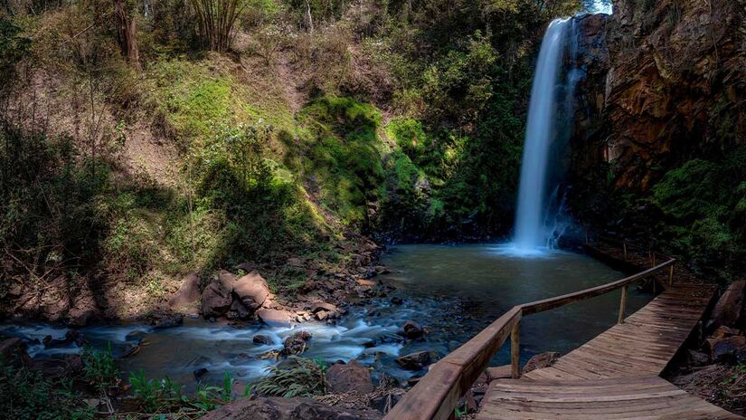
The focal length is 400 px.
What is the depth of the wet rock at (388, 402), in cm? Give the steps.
Endpoints: (379, 412), (403, 389)
Actual size: about 35.4 cm
Size in pixels = sqrt((403 - 379)^2 + (412 - 389)^2) = 33 px
Distance from the camera = focal length * actual size / size in pixels = 400 * 35.4 / 33 = 429.1 cm
